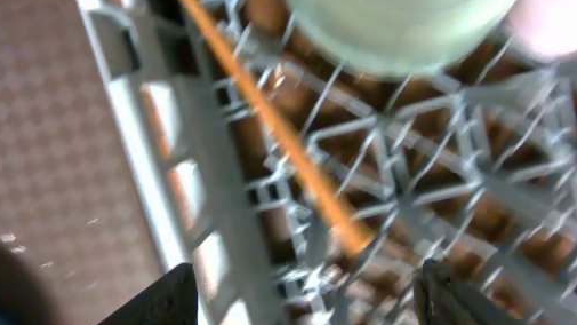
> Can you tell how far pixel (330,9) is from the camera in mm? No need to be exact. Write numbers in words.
one hundred fifty millimetres
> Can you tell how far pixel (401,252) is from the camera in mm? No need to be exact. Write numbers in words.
two hundred forty-three millimetres
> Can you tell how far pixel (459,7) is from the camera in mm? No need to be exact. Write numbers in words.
one hundred thirty-three millimetres
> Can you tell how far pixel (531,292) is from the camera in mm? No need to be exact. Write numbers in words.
two hundred thirty-nine millimetres
